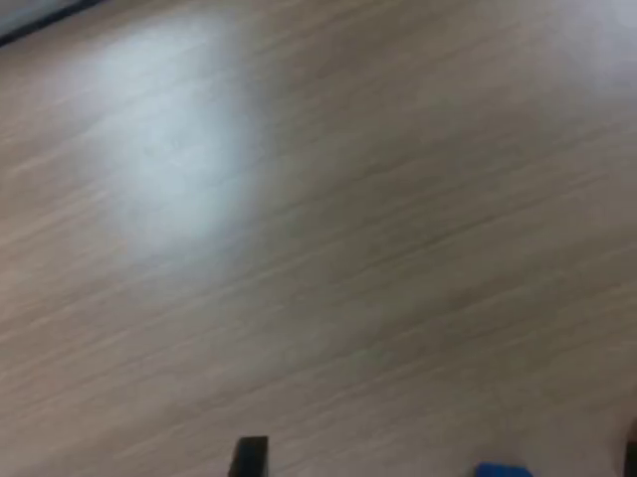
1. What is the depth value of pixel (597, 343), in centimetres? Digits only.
31.4
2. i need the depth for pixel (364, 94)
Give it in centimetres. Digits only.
31.3
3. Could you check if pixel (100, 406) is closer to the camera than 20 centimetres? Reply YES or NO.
NO.
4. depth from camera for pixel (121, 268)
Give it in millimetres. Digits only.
321
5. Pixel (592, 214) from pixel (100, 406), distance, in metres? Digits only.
0.274
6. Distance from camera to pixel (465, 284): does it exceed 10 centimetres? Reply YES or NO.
YES.
